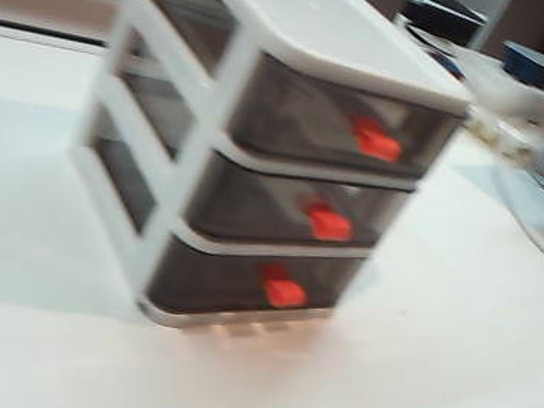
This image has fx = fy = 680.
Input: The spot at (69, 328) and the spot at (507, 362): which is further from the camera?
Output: The spot at (507, 362).
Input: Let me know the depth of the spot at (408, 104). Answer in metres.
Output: About 0.337 m.
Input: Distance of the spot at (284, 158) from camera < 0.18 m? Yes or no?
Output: No.
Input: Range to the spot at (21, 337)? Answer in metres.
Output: About 0.311 m.
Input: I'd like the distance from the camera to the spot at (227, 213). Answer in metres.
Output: About 0.330 m.
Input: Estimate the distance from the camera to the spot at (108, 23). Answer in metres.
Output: About 0.668 m.
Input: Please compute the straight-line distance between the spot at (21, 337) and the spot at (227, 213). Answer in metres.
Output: About 0.106 m.
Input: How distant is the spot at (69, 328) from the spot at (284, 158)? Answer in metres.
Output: About 0.128 m.
